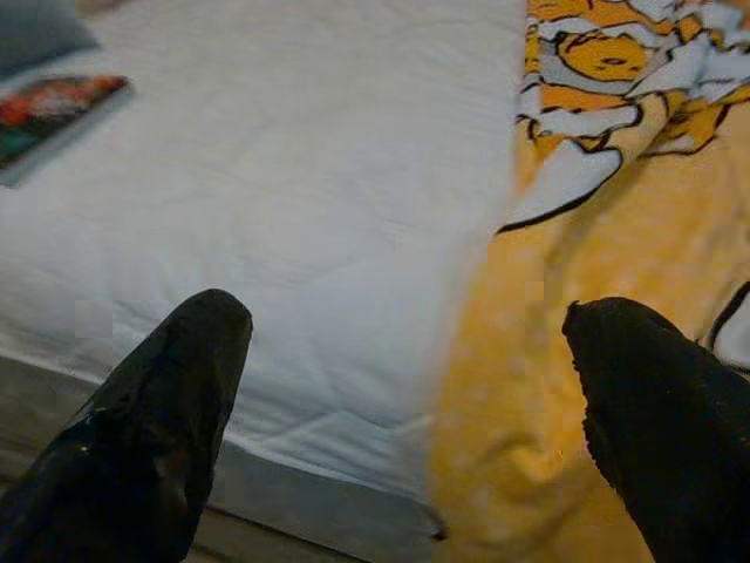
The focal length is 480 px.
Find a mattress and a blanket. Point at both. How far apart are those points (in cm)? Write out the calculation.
Mattress: pixel (306, 176), depth: about 42.2 cm
Blanket: pixel (621, 235), depth: about 31.6 cm
Offset across the image: about 23.3 cm
Depth offset = 42.2 - 31.6 = 10.6 cm
Distance = sqrt(offset across the image^2 + depth offset^2) = sqrt(23.3^2 + 10.6^2) = 25.6 cm
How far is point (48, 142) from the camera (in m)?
0.47
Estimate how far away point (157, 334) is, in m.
0.08
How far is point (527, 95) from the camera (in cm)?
49.3
